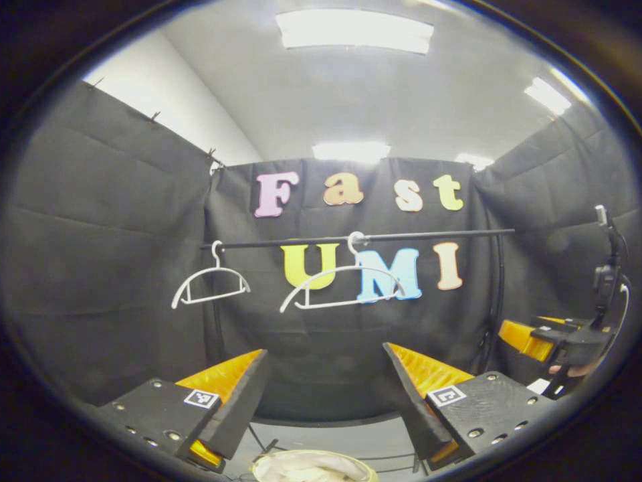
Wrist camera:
<question>From where this photo was taken, how far away is point (283, 176)? Measure in meters.</question>
<answer>1.37m.</answer>
<question>Need the closer of point (183, 115) and point (326, 298) to the camera.</question>
<answer>Point (326, 298).</answer>
<question>If you stretched a string from point (416, 276) straight to point (301, 129), how long would it be? Measure in meters.</question>
<answer>2.60m.</answer>
<question>Based on this photo, what's the distance between point (183, 115) and point (326, 298)? Measure in meters.</question>
<answer>2.20m.</answer>
<question>How much distance separates the camera from point (416, 276)? Measure in meters.</question>
<answer>1.17m.</answer>
<question>Tell me how far into the scene point (461, 213) sits, measured from the camera. Measure in meters.</question>
<answer>1.23m.</answer>
<question>Which lies at a shorter distance from the camera: point (301, 129) or point (227, 286)?</question>
<answer>Point (227, 286).</answer>
<question>How far would I have to move to get from point (227, 286) to point (283, 176) in a straight line? Measure in meters.</question>
<answer>0.89m.</answer>
